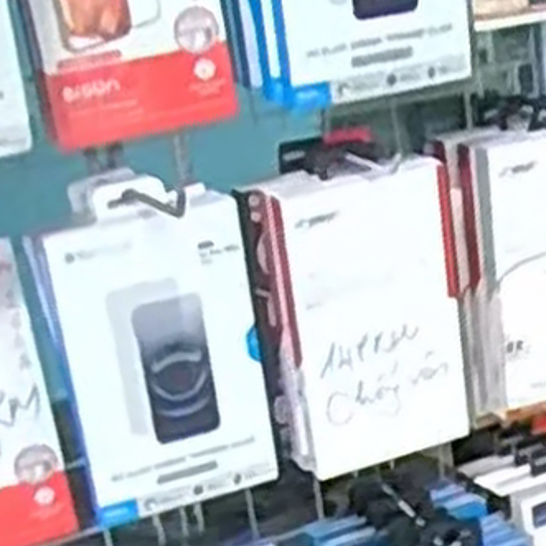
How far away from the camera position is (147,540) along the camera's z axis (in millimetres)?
898

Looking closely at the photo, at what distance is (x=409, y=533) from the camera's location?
0.867 meters

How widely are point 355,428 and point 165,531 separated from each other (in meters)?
0.159

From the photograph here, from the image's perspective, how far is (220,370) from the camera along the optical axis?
0.821 meters

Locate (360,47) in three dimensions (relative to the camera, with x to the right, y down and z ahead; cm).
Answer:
(5.2, -13.3, 76.8)

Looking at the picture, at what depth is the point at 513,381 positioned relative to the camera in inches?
35.29

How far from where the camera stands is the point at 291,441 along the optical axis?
88.7 centimetres

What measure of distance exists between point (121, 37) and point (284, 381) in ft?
0.826

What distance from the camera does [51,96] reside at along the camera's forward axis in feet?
2.496

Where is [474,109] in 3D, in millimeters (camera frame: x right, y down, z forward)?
(142, -115, 913)

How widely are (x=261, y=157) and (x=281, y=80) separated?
0.104m

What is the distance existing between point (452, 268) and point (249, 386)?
161 mm

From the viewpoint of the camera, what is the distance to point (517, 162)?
33.82 inches

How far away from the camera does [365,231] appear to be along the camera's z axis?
2.681 feet

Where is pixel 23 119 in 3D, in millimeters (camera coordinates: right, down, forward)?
(-135, -83, 725)

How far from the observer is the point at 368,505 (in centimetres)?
90.6

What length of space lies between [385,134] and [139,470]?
270mm

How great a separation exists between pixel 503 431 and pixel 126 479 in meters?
0.309
